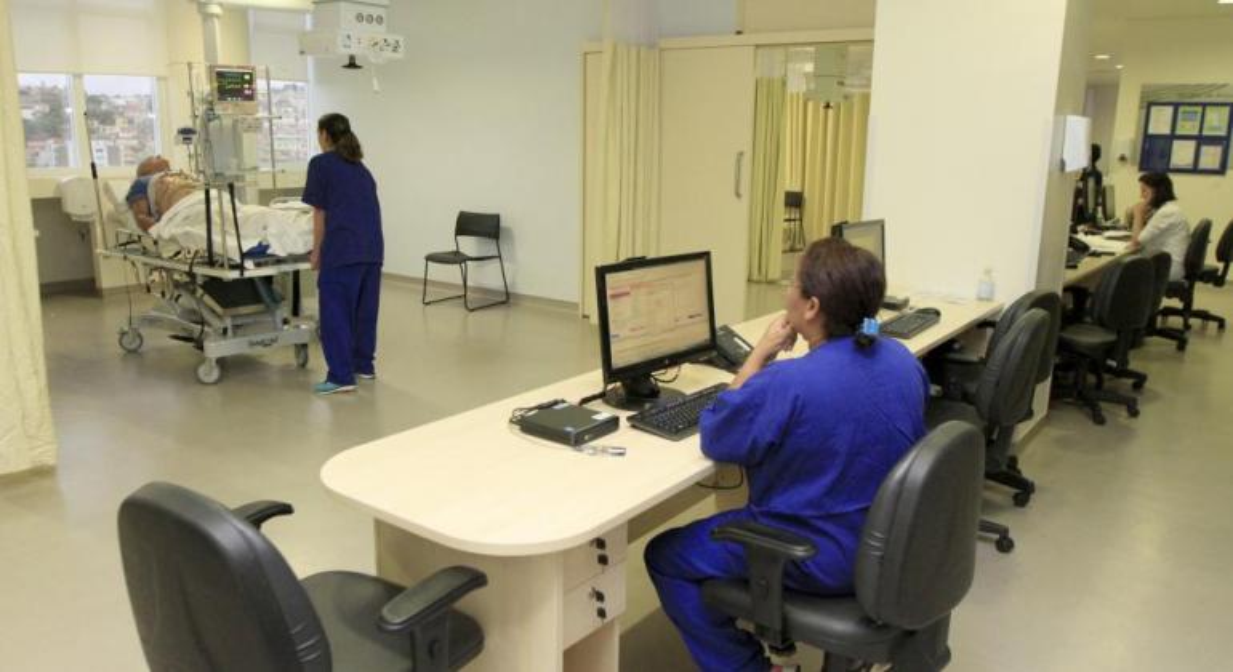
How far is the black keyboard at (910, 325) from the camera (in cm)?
366.8
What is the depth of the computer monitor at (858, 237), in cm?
383.6
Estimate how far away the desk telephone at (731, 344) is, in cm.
303.5
